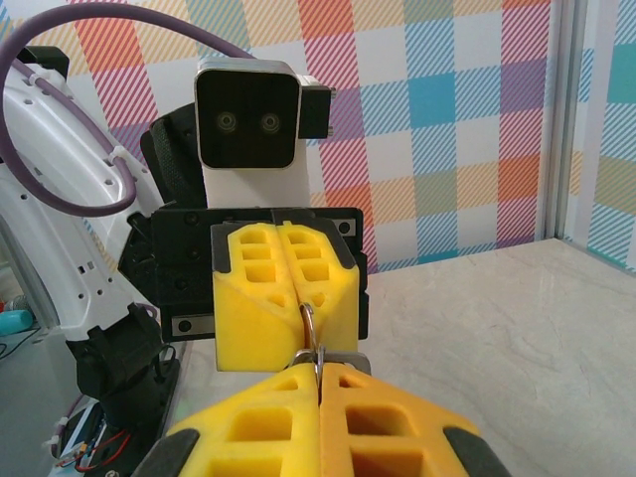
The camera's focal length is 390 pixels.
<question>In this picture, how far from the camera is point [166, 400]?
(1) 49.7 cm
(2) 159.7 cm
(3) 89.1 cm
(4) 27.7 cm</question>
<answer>(1) 49.7 cm</answer>
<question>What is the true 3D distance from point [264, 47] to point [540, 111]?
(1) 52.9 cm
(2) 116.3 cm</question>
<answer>(1) 52.9 cm</answer>
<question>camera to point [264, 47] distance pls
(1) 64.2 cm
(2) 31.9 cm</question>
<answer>(1) 64.2 cm</answer>
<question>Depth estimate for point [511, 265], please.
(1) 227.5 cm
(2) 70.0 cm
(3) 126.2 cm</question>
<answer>(2) 70.0 cm</answer>
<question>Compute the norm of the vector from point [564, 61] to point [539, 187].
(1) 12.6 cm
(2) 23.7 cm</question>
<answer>(2) 23.7 cm</answer>
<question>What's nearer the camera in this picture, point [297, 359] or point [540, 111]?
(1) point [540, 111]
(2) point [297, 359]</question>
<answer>(2) point [297, 359]</answer>
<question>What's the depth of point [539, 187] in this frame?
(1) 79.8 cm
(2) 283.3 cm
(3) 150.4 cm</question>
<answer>(1) 79.8 cm</answer>
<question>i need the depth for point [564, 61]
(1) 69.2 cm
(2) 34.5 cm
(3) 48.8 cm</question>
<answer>(1) 69.2 cm</answer>
